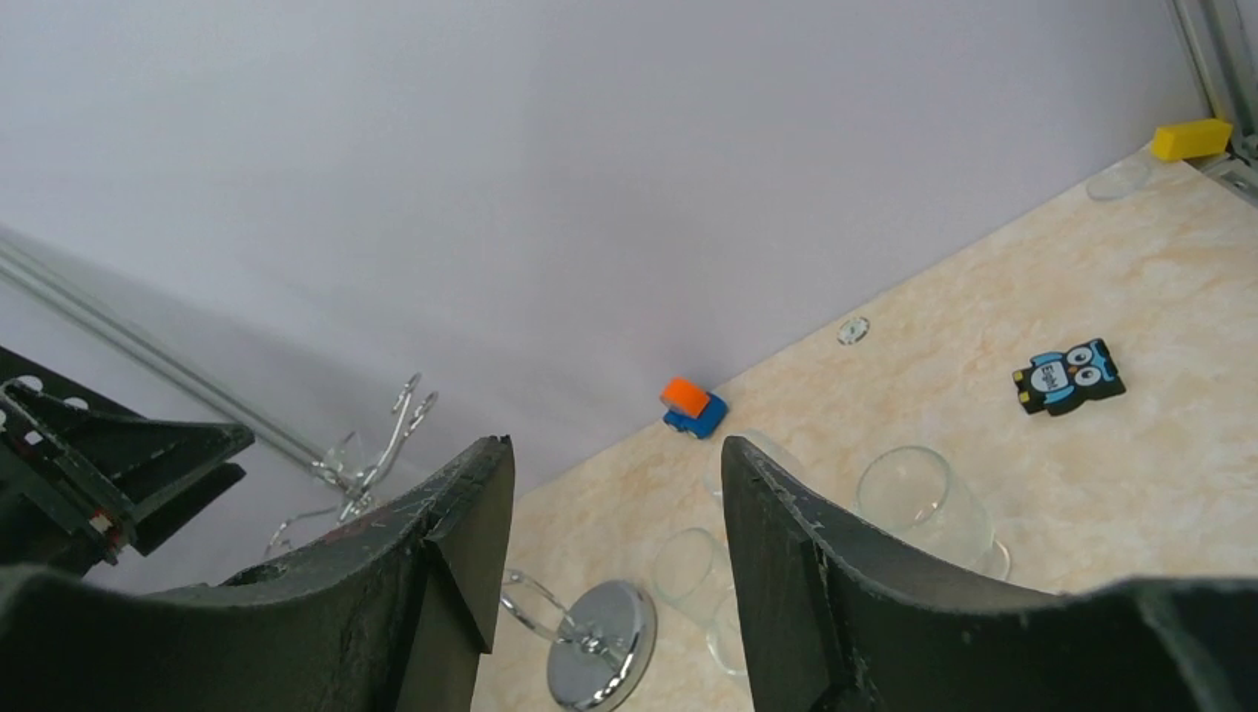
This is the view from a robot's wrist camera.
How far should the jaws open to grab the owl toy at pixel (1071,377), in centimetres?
about 4.9 cm
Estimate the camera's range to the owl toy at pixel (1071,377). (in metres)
about 0.508 m
